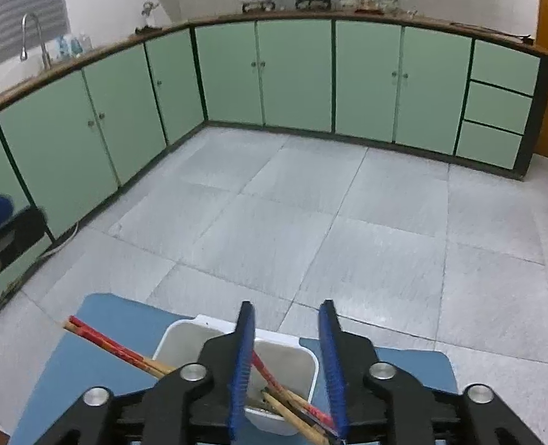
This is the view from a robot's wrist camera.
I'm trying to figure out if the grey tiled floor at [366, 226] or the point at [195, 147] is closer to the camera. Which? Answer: grey tiled floor at [366, 226]
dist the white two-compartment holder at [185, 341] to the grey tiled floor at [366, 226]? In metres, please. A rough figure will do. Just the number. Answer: 1.1
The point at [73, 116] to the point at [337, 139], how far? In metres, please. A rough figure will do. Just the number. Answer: 1.5
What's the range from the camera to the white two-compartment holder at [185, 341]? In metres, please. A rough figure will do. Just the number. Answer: 0.3
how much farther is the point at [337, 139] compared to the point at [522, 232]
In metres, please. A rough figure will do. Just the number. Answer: 0.7
